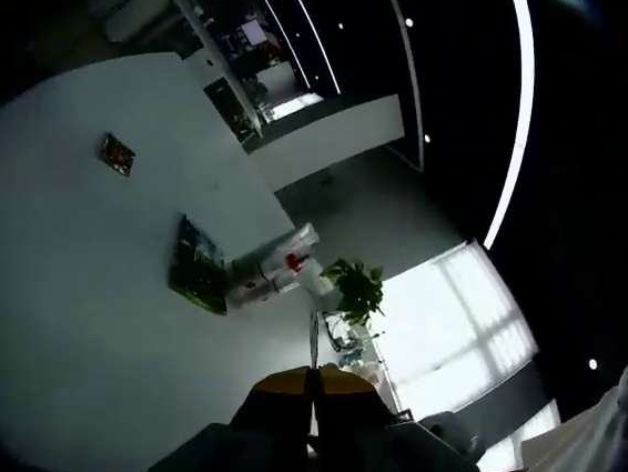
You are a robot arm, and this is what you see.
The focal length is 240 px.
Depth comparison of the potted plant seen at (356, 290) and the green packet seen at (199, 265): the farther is the potted plant.
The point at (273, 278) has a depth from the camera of 0.40 m.
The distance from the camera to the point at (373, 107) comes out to 2.58 m.
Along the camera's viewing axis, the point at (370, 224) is 3.08 m out.
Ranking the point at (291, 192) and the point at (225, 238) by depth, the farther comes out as the point at (291, 192).
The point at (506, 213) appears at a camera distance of 1.65 m.
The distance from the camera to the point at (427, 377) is 1.90 m.
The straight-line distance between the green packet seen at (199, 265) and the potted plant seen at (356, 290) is 0.97 m.
